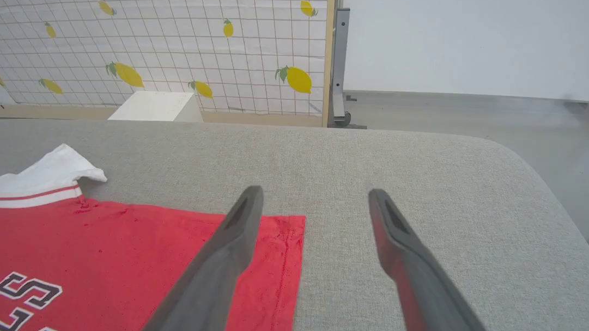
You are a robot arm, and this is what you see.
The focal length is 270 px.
Pixel x=558, y=315 or pixel x=28, y=221: which one is nearer the camera?
Answer:
Pixel x=558, y=315
Of pixel x=89, y=113 and pixel x=60, y=54, which is a longer way from the camera?
Answer:
Pixel x=89, y=113
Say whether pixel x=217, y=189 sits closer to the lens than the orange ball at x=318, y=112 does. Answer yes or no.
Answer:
Not in frame
I wonder if the red jersey at x=119, y=236 is further away from the camera than pixel x=530, y=120. Answer yes or no.
Answer:
No
how far is pixel x=340, y=270 from the white box at x=152, y=106 in real life
I need it in mm. A rough figure will do.
Answer:
889 mm
